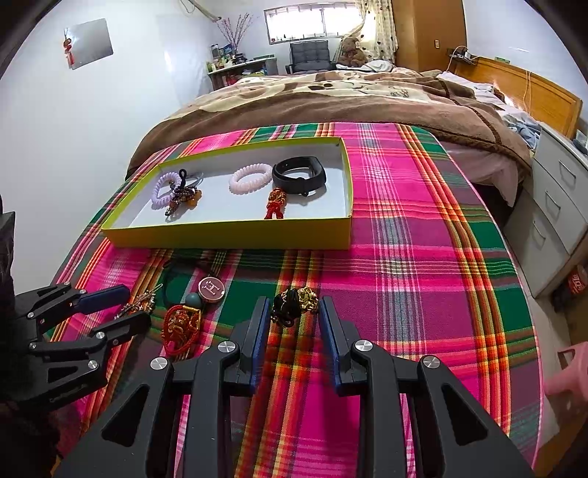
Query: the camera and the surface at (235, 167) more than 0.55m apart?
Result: nope
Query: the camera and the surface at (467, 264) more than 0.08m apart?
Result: yep
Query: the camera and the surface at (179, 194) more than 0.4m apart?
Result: nope
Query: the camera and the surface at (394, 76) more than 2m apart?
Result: nope
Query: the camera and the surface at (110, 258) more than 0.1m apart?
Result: yep
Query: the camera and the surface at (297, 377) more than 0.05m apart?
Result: yep
